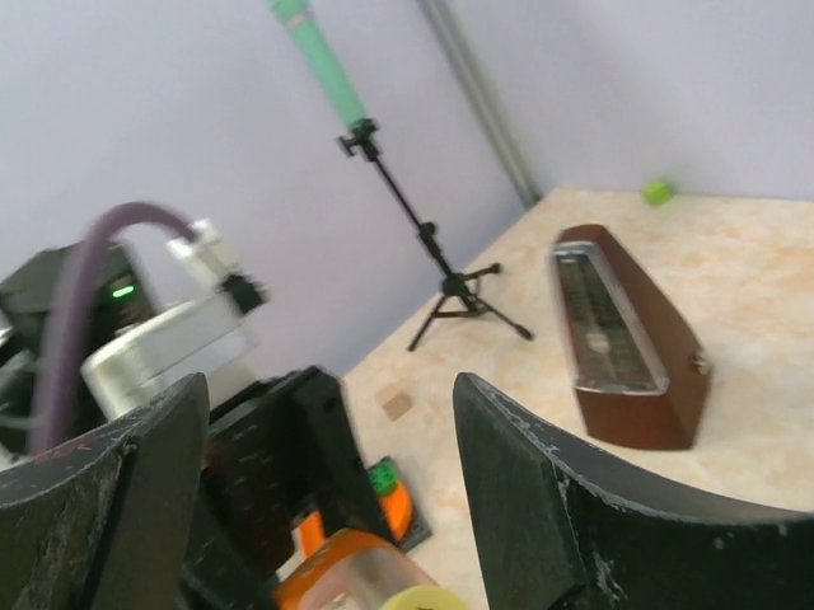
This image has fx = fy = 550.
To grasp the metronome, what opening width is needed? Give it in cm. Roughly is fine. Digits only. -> 10
